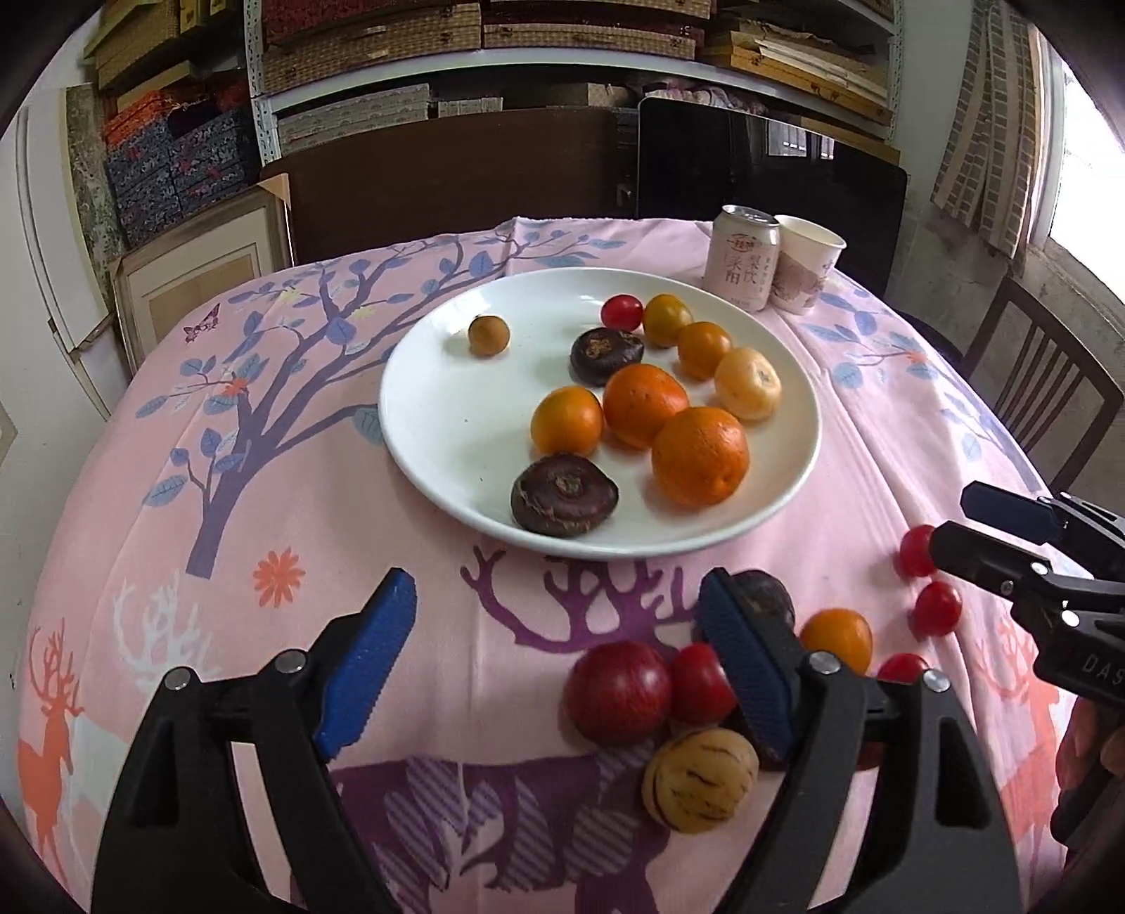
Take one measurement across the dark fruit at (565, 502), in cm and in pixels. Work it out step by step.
Real span ≈ 3.8 cm
Endpoints: (529, 466), (591, 528)
Apparent span = sqrt((591 - 529)^2 + (528 - 466)^2) = 88 px
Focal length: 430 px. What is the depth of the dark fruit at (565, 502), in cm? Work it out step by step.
Depth = focal length * real span / apparent span = 430 * 3.8 / 88 = 18.6 cm
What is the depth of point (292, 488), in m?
0.218
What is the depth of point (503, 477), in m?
0.218
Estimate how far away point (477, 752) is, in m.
0.136
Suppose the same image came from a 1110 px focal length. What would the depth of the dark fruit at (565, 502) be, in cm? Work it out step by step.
Depth = focal length * real span / apparent span = 1110 * 3.8 / 88 = 47.9 cm
